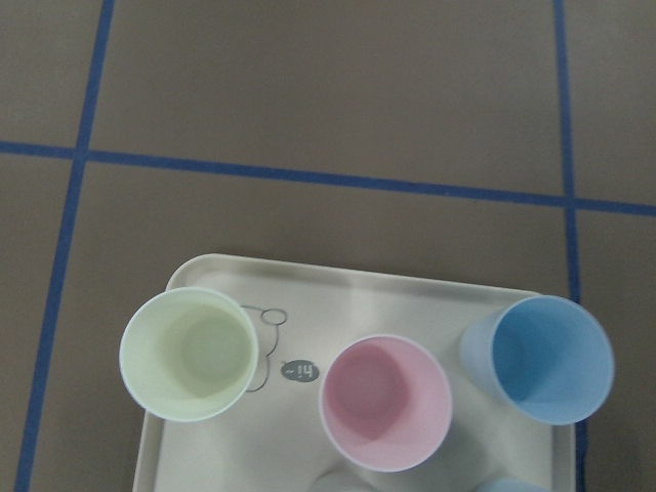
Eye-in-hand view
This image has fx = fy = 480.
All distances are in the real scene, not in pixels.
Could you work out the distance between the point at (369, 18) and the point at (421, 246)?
Approx. 20.7 centimetres
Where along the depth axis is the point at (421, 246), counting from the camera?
Approx. 38.0 centimetres
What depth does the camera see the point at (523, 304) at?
Approx. 29.9 centimetres
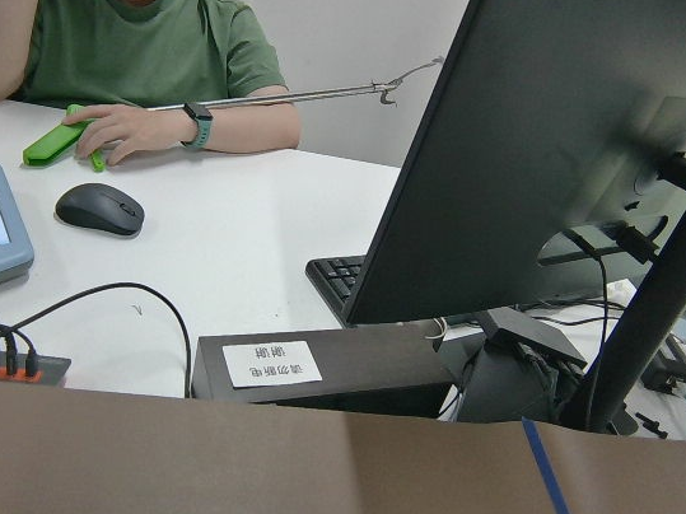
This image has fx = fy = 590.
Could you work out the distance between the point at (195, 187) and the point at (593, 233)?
Approx. 55.0 centimetres
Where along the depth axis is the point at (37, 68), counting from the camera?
Approx. 97.8 centimetres
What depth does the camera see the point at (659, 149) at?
Approx. 50.6 centimetres
